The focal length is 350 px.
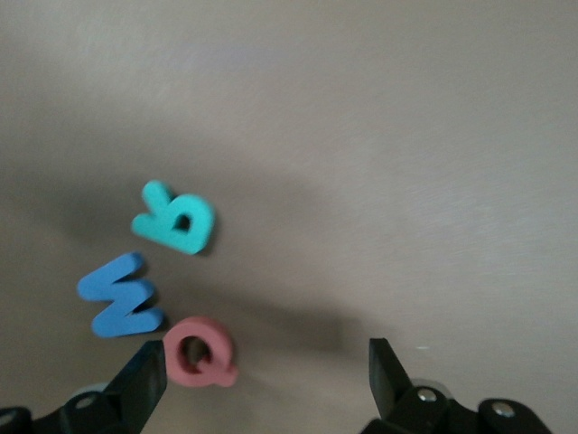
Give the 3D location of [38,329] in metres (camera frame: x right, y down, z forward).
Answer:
(-0.127, 0.056, 0.174)

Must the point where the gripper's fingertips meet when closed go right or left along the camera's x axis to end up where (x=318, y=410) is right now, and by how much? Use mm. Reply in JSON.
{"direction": "right", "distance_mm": 24}

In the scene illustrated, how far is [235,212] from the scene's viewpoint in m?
0.167

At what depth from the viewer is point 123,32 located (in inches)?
6.42

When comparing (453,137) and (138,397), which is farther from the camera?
(453,137)

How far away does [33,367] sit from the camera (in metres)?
0.175

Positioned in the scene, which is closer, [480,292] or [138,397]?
[138,397]

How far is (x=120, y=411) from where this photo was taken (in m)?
0.111

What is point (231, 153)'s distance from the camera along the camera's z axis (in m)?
0.165

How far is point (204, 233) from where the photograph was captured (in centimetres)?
16.0

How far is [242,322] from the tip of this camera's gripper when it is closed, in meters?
0.017

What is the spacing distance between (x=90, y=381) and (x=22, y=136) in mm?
125

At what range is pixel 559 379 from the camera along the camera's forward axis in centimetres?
16.6

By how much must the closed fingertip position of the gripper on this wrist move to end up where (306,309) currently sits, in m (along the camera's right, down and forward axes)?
(0.018, -0.016, 0.004)

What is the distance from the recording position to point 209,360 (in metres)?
0.167

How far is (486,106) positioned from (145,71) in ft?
0.524

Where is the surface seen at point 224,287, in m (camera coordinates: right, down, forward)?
(-0.032, 0.033, 0.169)

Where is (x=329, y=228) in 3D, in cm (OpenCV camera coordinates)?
(1.8, 0.5, 16.5)

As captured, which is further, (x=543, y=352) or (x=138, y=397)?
(x=543, y=352)

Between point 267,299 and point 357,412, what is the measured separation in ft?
0.234

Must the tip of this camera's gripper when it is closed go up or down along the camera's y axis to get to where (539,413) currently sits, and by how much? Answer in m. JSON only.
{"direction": "down", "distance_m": 0.034}

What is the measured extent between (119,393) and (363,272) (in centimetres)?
10.9

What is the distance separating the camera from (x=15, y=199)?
170 millimetres

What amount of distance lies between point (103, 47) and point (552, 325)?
0.251 m
